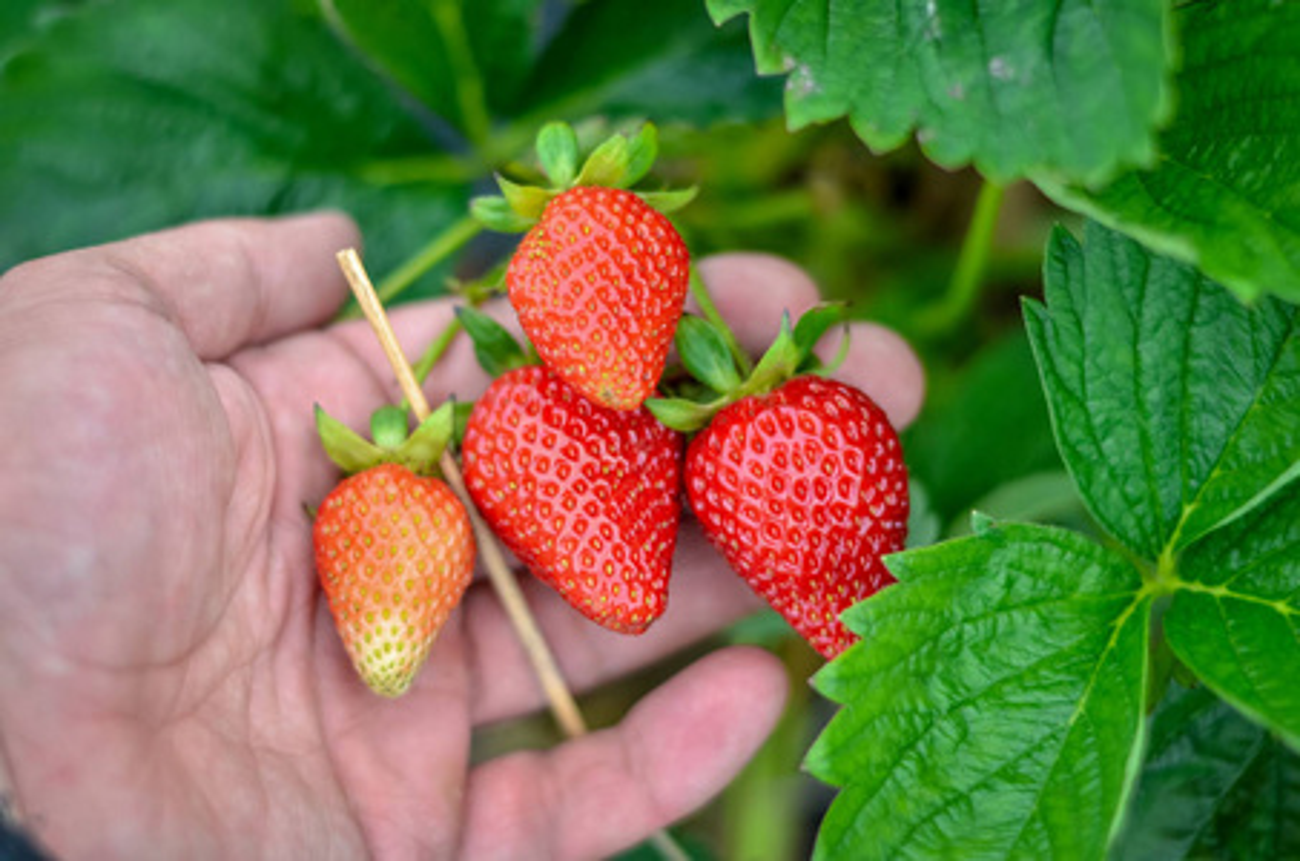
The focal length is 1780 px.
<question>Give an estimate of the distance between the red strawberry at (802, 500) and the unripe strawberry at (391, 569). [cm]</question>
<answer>6 centimeters.</answer>
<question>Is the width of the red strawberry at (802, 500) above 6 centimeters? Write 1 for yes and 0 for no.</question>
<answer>0</answer>
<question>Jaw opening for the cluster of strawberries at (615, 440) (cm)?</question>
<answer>8 centimeters.</answer>
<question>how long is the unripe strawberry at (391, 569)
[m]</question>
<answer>0.03 meters.</answer>
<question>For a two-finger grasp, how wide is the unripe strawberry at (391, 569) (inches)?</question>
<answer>1 inch.</answer>
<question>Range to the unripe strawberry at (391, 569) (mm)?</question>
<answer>270 millimeters.</answer>
